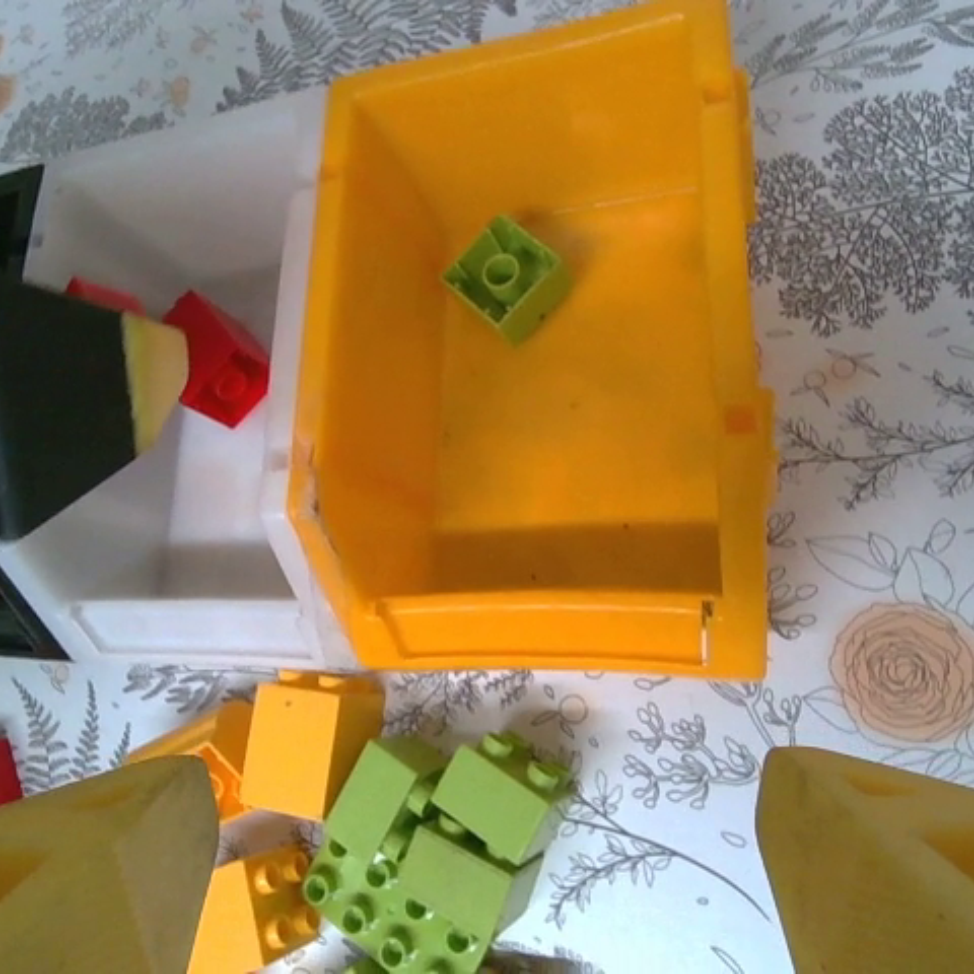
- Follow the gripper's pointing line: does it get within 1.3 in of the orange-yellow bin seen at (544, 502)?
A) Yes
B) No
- B)
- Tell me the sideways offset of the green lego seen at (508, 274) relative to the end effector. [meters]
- right 0.012 m
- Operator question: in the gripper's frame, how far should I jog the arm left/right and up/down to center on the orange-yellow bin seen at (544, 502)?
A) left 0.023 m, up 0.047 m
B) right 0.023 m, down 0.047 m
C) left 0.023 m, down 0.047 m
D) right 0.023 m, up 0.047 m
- B)
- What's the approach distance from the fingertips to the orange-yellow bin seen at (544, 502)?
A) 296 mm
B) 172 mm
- B)
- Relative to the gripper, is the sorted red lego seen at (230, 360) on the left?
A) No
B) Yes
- B)
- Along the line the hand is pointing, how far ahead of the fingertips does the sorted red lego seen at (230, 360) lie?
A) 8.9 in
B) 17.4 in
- A)
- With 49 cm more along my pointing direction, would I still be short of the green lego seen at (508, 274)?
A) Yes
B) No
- B)
